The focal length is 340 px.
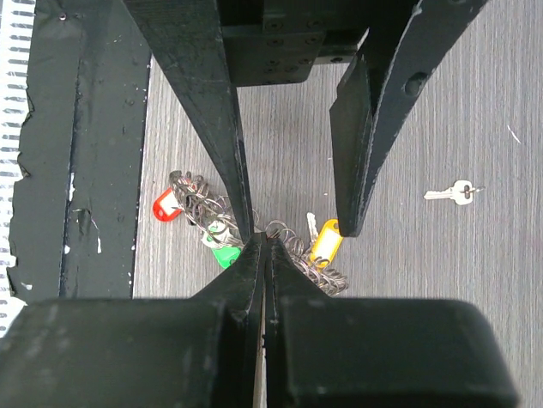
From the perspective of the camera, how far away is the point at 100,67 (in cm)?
29.9

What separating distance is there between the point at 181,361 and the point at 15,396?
0.014 meters

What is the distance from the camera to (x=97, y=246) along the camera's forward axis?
0.295 metres

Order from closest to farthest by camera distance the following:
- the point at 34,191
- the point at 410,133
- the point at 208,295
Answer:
the point at 208,295, the point at 34,191, the point at 410,133

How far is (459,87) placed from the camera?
1.120ft

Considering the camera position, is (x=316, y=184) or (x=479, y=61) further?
(x=479, y=61)

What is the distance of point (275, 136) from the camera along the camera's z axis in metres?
0.317

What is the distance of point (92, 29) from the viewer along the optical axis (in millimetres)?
298

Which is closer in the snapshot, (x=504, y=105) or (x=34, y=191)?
(x=34, y=191)

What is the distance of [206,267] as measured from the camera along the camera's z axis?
307 millimetres

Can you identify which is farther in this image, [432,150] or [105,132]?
[432,150]

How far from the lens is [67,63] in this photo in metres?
0.294

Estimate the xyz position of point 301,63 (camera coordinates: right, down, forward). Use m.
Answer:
(0.013, -0.061, 0.145)

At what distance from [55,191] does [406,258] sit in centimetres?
33.0

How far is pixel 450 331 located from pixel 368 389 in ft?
0.033

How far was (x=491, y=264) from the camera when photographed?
0.341 m

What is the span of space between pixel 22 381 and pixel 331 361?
28mm

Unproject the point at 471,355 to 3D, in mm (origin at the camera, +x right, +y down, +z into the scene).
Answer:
(19, 14, 31)

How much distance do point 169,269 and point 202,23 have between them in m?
0.253

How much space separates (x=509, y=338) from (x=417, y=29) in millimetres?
370

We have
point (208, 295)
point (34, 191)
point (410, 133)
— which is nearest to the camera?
point (208, 295)

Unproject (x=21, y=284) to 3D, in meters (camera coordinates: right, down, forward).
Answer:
(-0.215, 0.069, 0.285)

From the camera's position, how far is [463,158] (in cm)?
34.0
